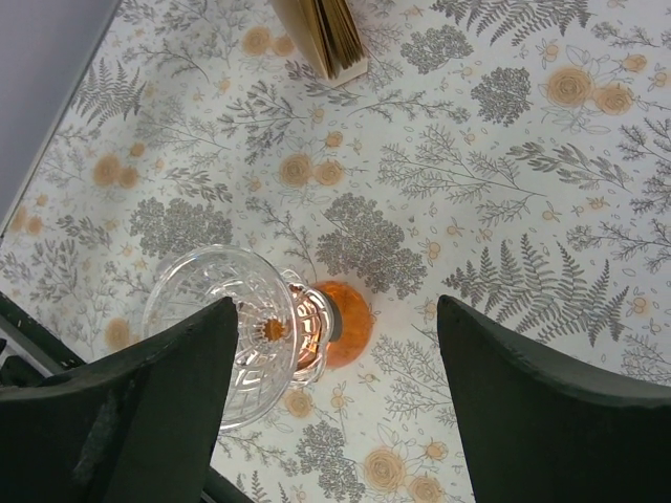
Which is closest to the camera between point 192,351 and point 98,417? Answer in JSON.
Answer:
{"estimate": "point 98,417"}
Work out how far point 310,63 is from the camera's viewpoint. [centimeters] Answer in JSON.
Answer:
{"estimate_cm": 46}
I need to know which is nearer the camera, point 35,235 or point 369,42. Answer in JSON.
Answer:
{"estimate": "point 369,42"}
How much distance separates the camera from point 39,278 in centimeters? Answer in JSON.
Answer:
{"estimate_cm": 56}
